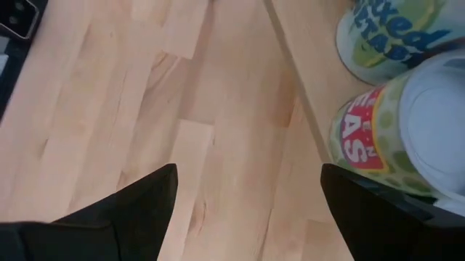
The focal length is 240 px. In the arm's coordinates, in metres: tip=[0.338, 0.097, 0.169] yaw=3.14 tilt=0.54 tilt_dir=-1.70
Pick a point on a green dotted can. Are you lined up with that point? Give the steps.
Green dotted can: at (367, 148)
Where the gripper would land: (228, 174)
Gap right in the image: about 0.058 m
Gap up in the image: about 0.012 m
Image right, in the arm's axes = (cos(yaw), sin(yaw)) = (cos(3.14), sin(3.14)) = (-1.000, 0.002)
Image up, in the arm's axes = (-sin(yaw), cos(yaw)) = (-0.002, -1.000)
Move = gap right * image right + gap up * image up = 0.058 * (-1.000, 0.002) + 0.012 * (-0.002, -1.000) = (-0.058, -0.012) m
Goal = tip + move = (0.338, 0.097) + (-0.058, -0.012) = (0.280, 0.085) m
Length of the move = sqrt((-0.058)^2 + (-0.012)^2) = 0.059 m
Lined up (within 0.02 m)? 0.059 >= 0.02, so no
